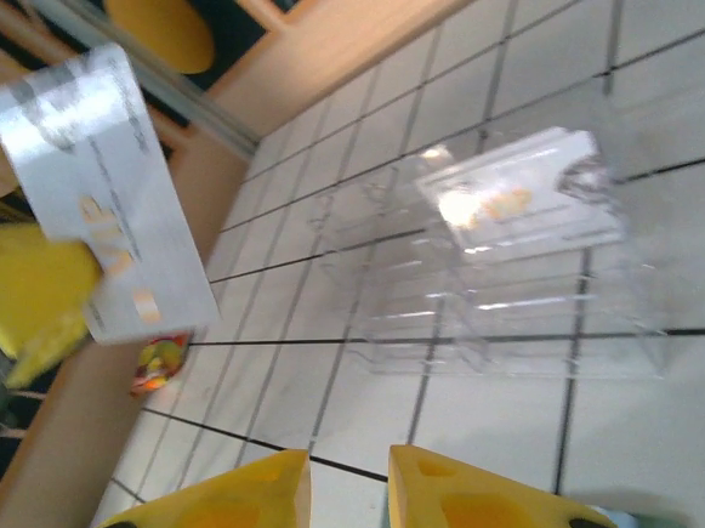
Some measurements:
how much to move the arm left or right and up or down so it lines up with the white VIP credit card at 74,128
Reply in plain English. 8.1 cm to the left and 5.4 cm up, roughly.
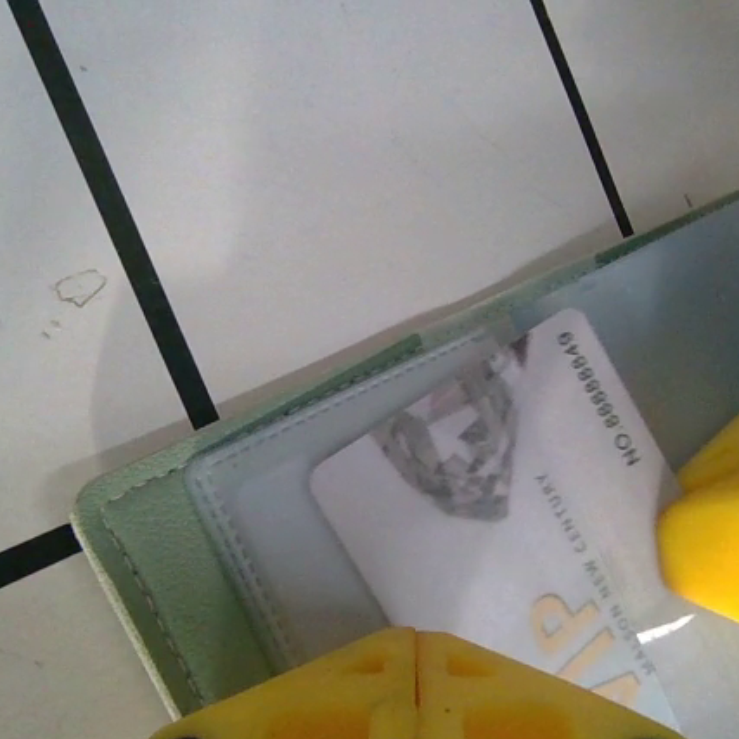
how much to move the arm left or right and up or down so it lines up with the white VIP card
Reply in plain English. 1.3 cm to the right and 1.4 cm up, roughly.
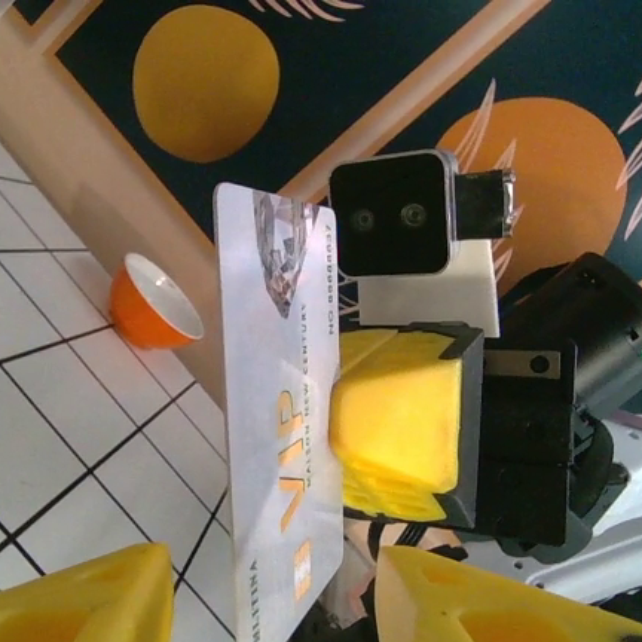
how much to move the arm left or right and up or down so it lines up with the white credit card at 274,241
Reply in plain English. 0.0 cm to the right and 4.5 cm up, roughly.
